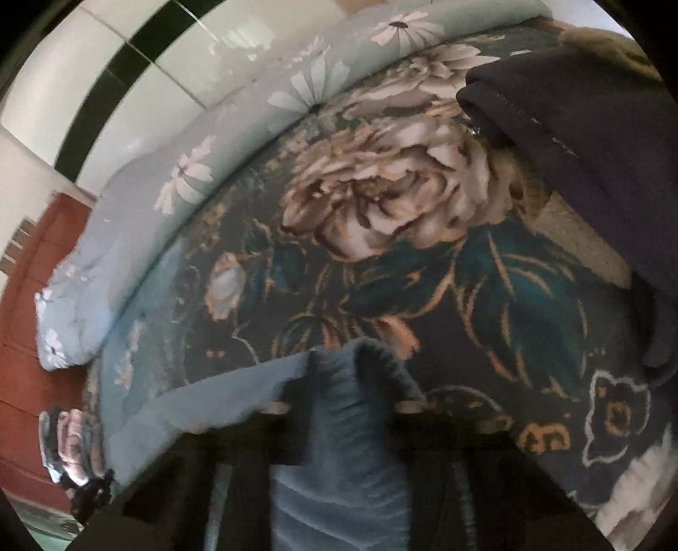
> Tell me how far into the scene the spot at (495, 225) sits, measured from the camera. In mm, please. Return JSON.
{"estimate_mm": 132}
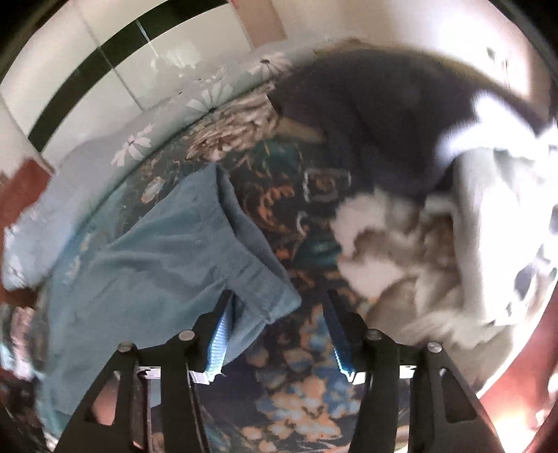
> Tell me how far into the scene the spot at (187, 314) sits, measured from the camera. In mm, please. Return JSON.
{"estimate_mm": 168}
